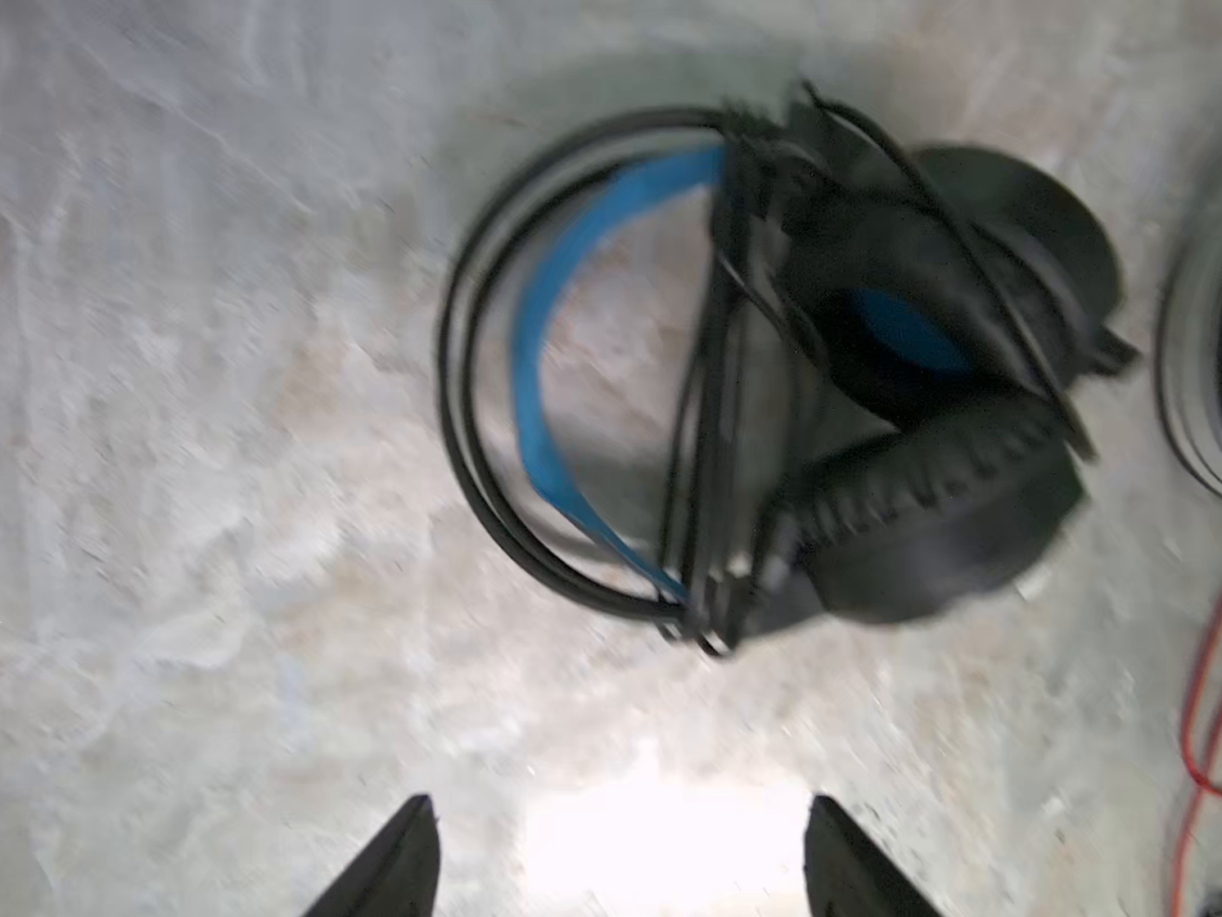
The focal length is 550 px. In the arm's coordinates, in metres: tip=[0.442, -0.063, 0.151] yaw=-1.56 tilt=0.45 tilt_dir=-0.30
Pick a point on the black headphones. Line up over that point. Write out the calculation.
Black headphones: at (940, 291)
Spot straight below the gripper: (563, 619)
Gap right in the image ≈ 0.105 m
Gap up in the image ≈ 0.107 m
Image right, in the arm's axes = (cos(yaw), sin(yaw)) = (cos(-1.56), sin(-1.56)) = (0.011, -1.000)
Image up, in the arm's axes = (-sin(yaw), cos(yaw)) = (1.000, 0.011)
Move = gap right × image right + gap up × image up = 0.105 × (0.011, -1.000) + 0.107 × (1.000, 0.011) = (0.108, -0.104) m
New position = tip + move = (0.442, -0.063) + (0.108, -0.104) = (0.550, -0.167) m
Length of the move = √(0.108² + (-0.104)²) = 0.150 m
Lined up before moving (within 0.02 m)? 0.150 ≥ 0.02, so no
